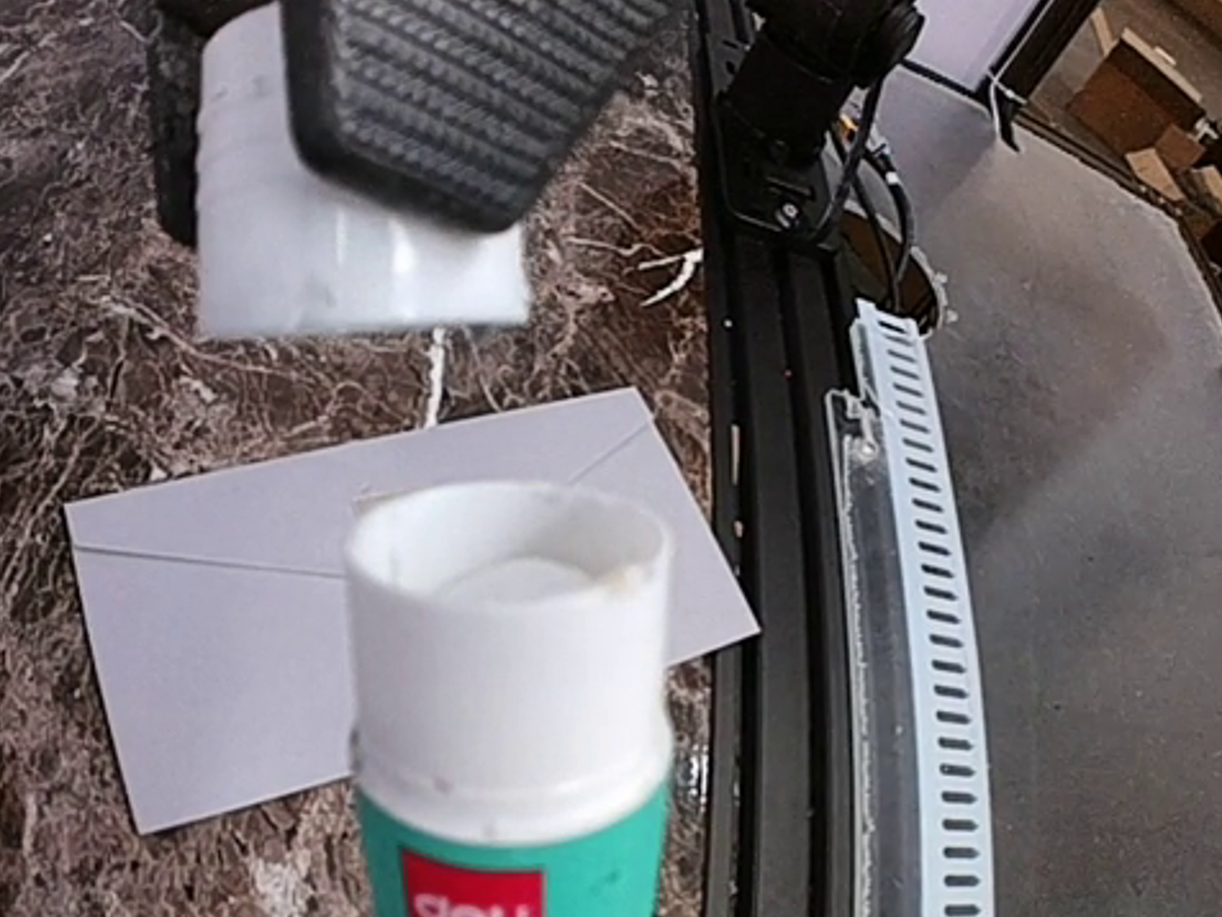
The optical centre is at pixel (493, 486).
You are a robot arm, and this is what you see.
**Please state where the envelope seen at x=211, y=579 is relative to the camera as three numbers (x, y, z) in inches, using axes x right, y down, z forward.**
[-3.5, 1.1, 10.4]

